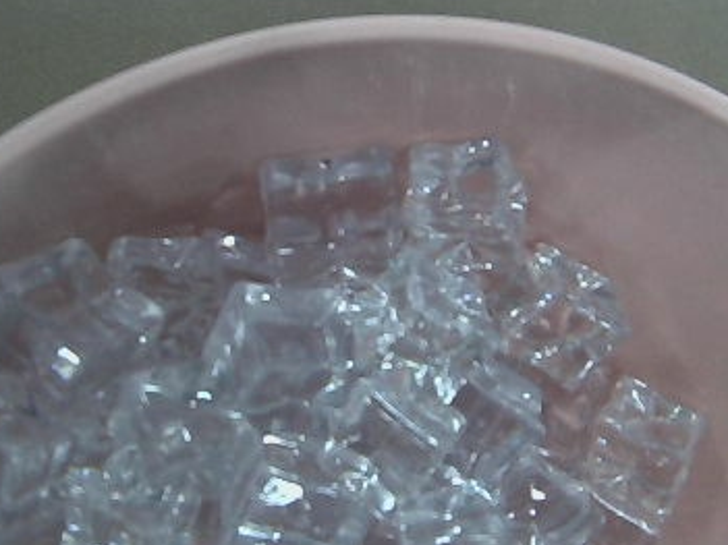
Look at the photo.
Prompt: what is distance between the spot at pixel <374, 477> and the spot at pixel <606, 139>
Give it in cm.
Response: About 7.4 centimetres.

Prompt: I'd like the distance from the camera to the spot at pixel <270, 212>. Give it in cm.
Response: About 17.3 centimetres.

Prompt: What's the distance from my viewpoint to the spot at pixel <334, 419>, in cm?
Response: About 17.9 centimetres.

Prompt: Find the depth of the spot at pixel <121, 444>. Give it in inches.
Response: About 6.6 inches.

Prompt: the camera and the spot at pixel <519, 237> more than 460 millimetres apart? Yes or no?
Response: No.

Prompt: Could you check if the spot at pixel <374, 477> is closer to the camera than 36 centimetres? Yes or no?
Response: Yes.

